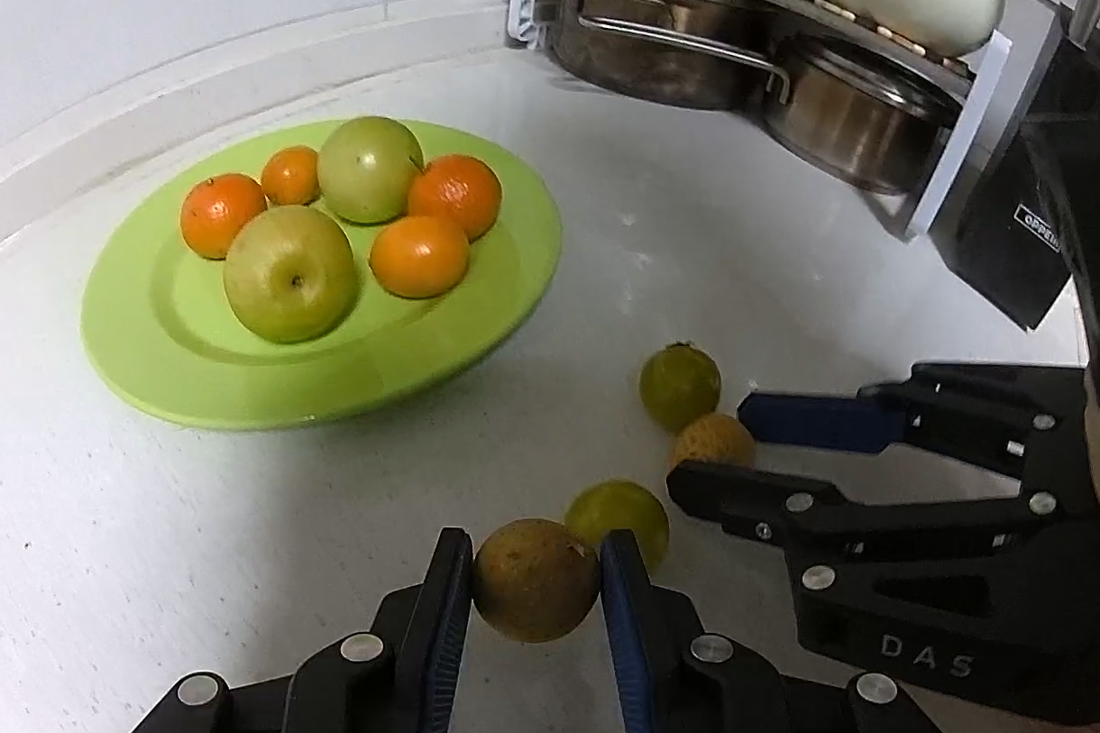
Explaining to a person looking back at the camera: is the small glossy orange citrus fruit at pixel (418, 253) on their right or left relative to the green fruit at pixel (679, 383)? right
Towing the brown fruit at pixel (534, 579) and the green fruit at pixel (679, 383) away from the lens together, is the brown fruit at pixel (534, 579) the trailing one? yes
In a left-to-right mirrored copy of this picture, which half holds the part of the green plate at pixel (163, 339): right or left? right
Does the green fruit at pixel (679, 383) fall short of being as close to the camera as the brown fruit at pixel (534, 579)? yes
